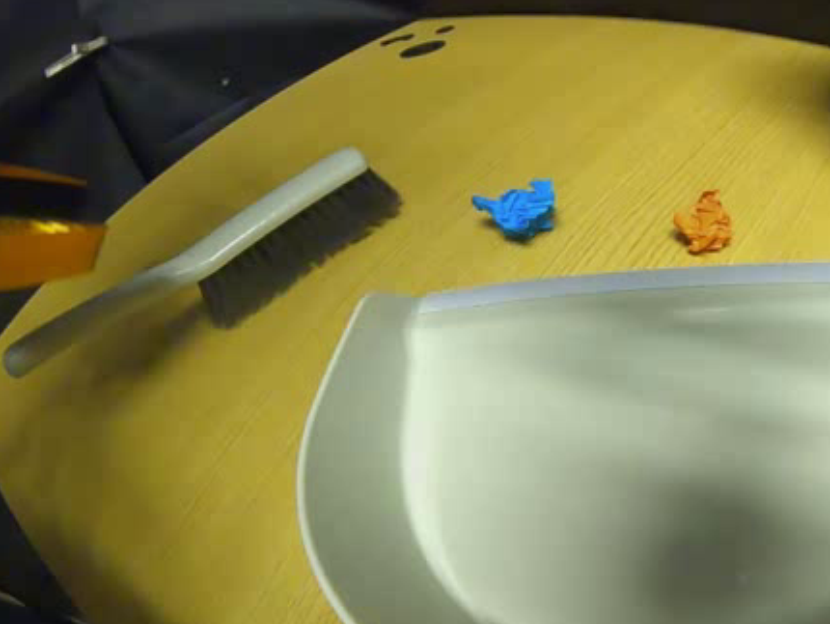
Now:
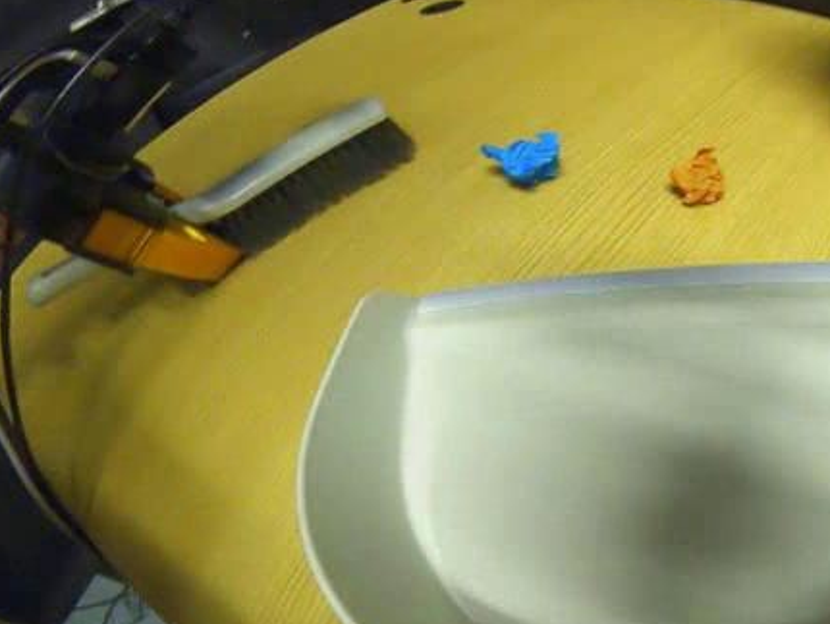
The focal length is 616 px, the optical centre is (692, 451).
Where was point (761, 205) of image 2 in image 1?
[771, 248]
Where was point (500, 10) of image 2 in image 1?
[484, 50]
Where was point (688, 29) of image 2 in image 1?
[678, 66]
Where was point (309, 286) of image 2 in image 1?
[307, 344]
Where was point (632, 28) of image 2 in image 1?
[621, 66]
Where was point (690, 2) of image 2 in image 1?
[676, 38]
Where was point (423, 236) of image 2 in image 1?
[424, 289]
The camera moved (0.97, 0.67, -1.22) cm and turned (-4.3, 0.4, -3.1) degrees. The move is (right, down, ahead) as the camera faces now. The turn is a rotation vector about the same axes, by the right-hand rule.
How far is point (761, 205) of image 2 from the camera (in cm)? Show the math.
Same point in image 1: (771, 248)
Lens distortion: too large to triangulate
Depth: about 28.9 cm
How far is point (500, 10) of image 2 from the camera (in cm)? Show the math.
Same point in image 1: (484, 50)
Lens distortion: too large to triangulate
Depth: about 43.7 cm
